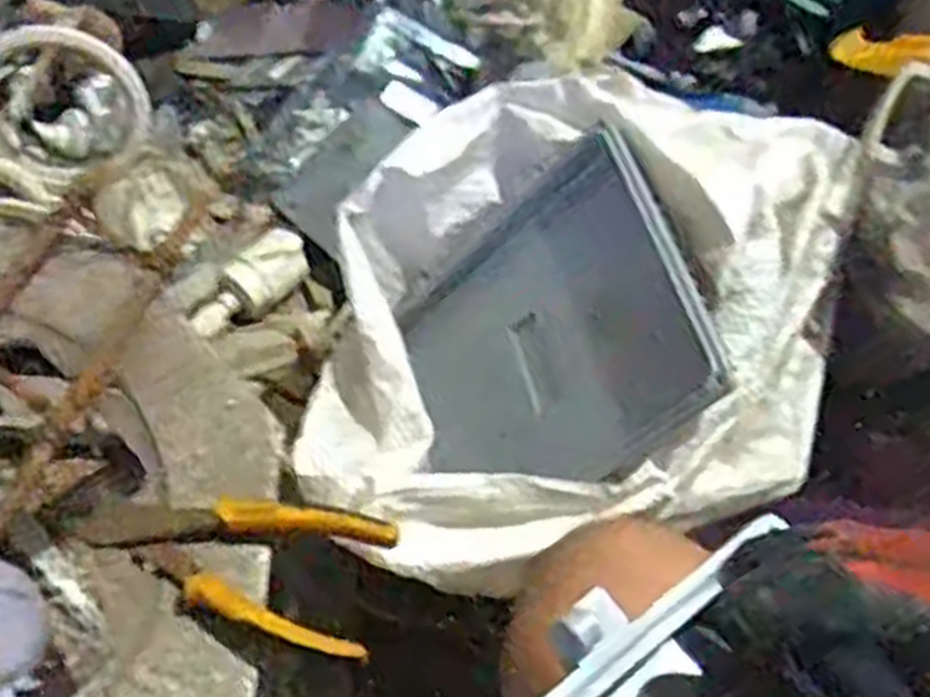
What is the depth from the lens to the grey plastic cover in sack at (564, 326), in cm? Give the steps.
Opposite edges: (429, 470), (679, 248)
Physical span parallel to the image plane ≈ 23.2 cm
Span in the image = √((679 − 429)² + (470 − 248)²) = 334 px
Focal length ≈ 1010 px
Distance = focal length × physical span ÷ span in the image = 1010 × 23.2 ÷ 334 = 70.2 cm
